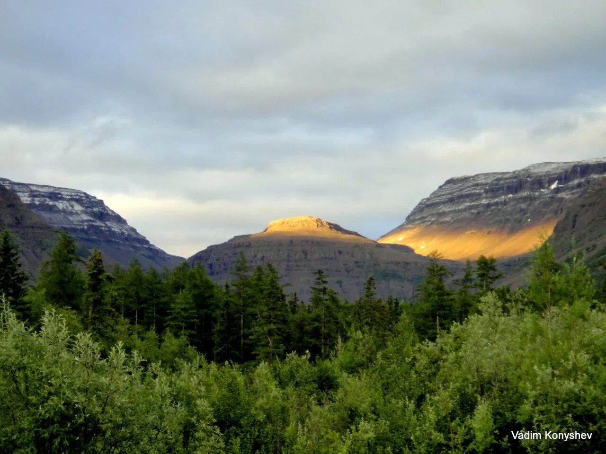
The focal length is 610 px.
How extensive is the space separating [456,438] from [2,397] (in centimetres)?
2444

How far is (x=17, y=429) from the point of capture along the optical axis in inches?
1052

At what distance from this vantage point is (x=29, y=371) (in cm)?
2731

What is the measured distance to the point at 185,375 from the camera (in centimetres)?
4809

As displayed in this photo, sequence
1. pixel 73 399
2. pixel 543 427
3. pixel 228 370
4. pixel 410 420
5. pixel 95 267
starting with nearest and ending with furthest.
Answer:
pixel 73 399
pixel 543 427
pixel 410 420
pixel 228 370
pixel 95 267

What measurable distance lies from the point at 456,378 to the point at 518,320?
1621 centimetres

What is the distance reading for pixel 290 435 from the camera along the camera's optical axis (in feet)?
145

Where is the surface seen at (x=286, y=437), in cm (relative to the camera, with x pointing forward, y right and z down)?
(4453, -122, 1532)

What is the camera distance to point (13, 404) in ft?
92.1

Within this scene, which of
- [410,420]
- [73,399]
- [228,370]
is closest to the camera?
[73,399]

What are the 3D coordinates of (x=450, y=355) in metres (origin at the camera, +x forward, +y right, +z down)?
(45.91, 11.04, 9.62)

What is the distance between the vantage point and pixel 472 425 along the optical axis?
115 ft

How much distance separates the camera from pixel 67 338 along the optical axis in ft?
94.2

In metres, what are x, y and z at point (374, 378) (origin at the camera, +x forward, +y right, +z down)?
(60.12, 7.03, 14.88)

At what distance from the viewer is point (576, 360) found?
121 ft

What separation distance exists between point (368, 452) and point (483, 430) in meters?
8.06

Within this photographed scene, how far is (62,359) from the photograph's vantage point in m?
27.3

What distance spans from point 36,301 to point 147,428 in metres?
47.7

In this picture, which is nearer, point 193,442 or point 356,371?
point 193,442

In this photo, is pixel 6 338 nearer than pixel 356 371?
Yes

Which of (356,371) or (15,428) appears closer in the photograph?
(15,428)

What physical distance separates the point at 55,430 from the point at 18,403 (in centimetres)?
354

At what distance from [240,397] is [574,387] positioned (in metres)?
22.6
